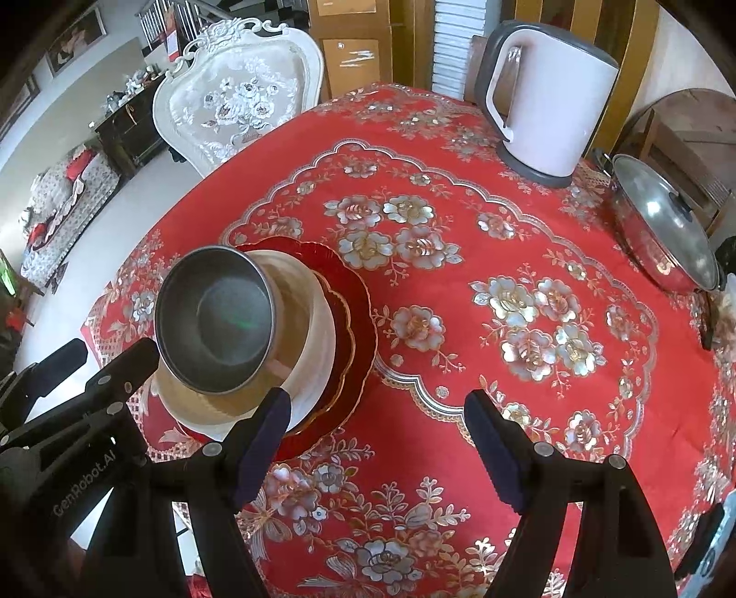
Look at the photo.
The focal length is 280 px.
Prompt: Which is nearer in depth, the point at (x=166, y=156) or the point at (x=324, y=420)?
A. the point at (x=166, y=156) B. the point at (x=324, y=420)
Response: B. the point at (x=324, y=420)

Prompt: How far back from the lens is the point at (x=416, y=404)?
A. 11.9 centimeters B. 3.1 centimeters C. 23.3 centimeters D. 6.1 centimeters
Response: C. 23.3 centimeters

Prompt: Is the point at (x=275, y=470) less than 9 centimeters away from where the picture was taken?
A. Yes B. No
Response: B. No

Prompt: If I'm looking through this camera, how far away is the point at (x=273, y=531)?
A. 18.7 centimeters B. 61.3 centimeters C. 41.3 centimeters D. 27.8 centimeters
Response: A. 18.7 centimeters

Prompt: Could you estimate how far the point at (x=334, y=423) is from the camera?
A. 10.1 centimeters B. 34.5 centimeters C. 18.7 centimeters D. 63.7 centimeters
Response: C. 18.7 centimeters

